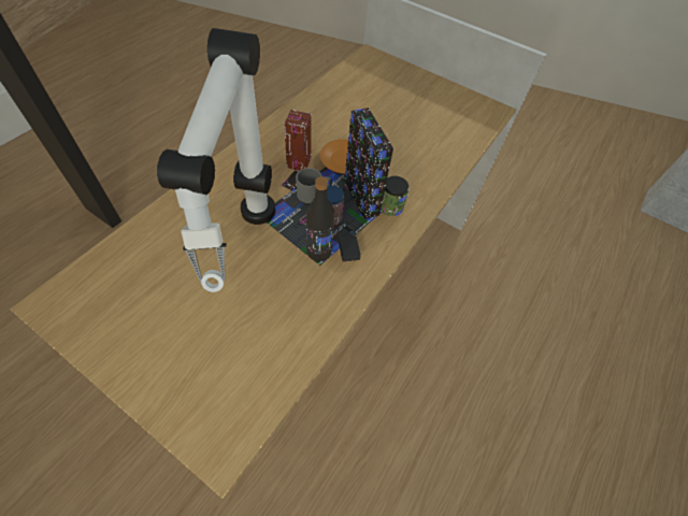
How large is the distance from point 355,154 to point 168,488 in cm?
143.7

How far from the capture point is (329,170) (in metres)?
1.48

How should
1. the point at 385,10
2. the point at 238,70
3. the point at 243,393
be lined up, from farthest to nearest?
the point at 385,10
the point at 243,393
the point at 238,70

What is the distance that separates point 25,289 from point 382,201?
6.069 ft

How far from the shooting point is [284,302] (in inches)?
46.30

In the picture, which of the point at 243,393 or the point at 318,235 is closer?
the point at 243,393

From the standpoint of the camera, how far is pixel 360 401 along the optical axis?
6.057ft

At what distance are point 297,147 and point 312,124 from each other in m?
0.28

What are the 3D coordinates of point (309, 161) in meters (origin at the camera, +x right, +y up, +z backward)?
(-0.124, 0.342, -1.488)

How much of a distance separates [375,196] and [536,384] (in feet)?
4.25

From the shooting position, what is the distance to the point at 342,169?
1478 mm

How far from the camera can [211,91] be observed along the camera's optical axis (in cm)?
87.3

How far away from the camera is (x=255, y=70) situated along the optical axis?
933 millimetres

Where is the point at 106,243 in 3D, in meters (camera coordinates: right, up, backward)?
(-0.706, 0.043, -1.246)

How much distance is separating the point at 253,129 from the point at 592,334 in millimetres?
1954

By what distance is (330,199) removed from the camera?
4.094 feet

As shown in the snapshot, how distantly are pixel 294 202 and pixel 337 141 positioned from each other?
12.70 inches

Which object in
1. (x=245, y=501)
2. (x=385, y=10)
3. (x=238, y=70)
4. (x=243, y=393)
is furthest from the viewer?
(x=385, y=10)

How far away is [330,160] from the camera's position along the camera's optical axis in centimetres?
150.0

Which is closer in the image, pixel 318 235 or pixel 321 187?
pixel 321 187

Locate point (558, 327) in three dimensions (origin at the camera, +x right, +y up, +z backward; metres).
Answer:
(1.086, -0.351, -2.121)

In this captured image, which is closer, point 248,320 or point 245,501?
point 248,320

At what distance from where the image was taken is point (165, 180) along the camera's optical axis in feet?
2.83
